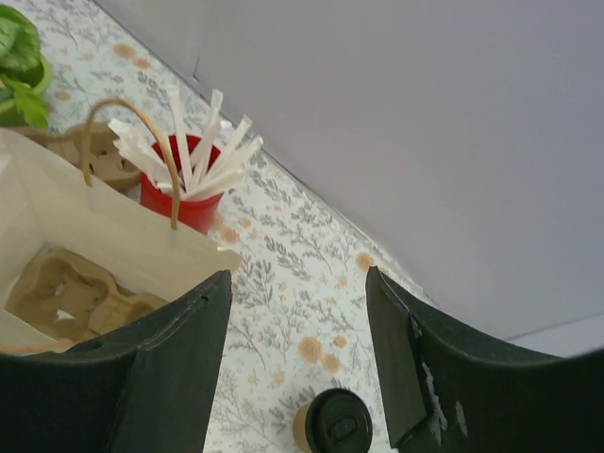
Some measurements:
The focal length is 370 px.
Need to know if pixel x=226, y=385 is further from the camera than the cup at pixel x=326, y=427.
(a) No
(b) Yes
(b)
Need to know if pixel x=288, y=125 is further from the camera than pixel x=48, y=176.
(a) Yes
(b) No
(a)
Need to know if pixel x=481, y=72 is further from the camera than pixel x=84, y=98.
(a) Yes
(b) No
(b)
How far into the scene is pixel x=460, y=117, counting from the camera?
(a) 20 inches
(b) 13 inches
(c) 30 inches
(a)
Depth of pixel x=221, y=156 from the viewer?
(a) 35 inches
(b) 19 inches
(b)
